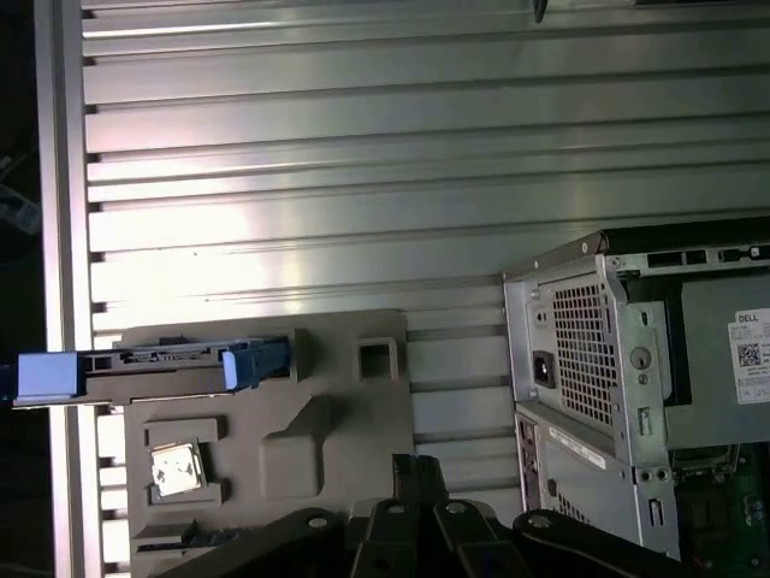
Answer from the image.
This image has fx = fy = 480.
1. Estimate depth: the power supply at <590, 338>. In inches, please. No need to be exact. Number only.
10
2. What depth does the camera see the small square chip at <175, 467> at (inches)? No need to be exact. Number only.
14
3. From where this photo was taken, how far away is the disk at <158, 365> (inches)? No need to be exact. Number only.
8
